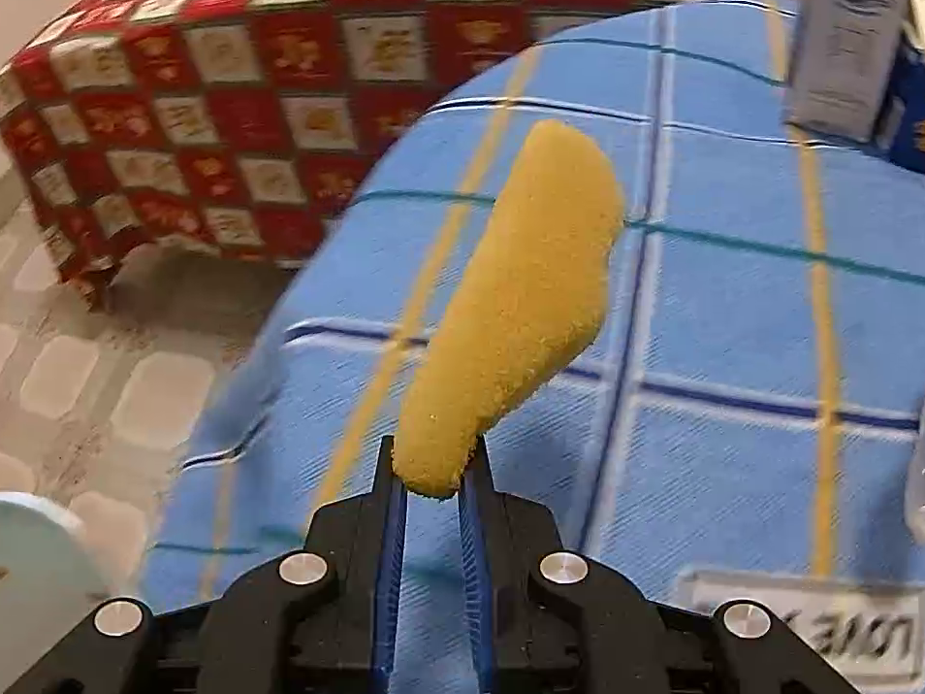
42 millimeters wide hole, the yellow sponge pass or not
Answer yes or no. Answer: yes
Who's closer to the camera, the yellow sponge or the red patterned cover? Answer: the yellow sponge
